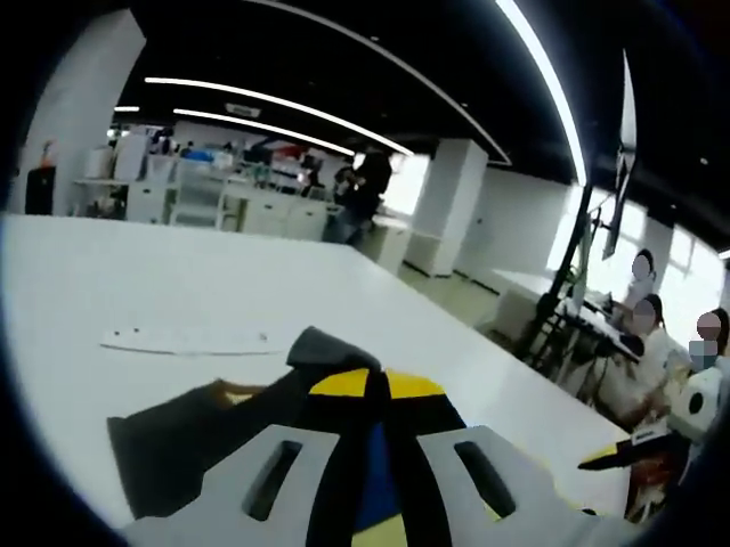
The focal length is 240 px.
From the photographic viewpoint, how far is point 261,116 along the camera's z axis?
15.778 feet

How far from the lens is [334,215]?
2360 mm

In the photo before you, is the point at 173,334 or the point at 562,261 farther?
the point at 562,261

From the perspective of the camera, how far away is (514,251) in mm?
4106

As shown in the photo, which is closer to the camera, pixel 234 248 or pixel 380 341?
pixel 380 341

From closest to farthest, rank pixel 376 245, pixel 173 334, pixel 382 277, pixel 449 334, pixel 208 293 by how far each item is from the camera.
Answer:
pixel 173 334, pixel 208 293, pixel 449 334, pixel 382 277, pixel 376 245

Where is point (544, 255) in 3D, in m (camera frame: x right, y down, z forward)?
(3.122, -0.213, 3.689)

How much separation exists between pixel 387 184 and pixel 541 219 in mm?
3400

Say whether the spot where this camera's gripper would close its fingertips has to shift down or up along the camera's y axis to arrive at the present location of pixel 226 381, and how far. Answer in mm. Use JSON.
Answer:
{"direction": "down", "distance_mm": 76}

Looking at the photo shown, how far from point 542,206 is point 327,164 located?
477.5 centimetres

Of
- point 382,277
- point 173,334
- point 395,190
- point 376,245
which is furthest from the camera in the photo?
point 395,190

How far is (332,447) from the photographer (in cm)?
5.2

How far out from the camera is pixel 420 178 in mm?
5049

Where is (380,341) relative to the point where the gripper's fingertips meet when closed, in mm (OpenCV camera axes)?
(11, 77, 282)

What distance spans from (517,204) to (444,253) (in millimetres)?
1862

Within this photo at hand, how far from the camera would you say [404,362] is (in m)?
0.362

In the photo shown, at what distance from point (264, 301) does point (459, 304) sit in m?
3.098

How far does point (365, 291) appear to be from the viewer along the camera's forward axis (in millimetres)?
607

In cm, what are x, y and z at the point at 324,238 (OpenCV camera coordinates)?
(-51.8, -29.1, 241.4)

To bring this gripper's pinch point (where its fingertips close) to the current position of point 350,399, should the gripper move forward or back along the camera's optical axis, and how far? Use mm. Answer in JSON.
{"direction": "back", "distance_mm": 43}

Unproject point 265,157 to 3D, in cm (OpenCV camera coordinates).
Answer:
(-272.5, -270.5, 510.3)

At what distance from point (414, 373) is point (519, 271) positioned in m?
4.542

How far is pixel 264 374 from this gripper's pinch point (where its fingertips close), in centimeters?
19.6

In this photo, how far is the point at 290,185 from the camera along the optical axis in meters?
5.120

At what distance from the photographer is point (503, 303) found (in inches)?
78.21

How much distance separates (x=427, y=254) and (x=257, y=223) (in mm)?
2980

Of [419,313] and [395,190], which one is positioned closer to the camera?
[419,313]
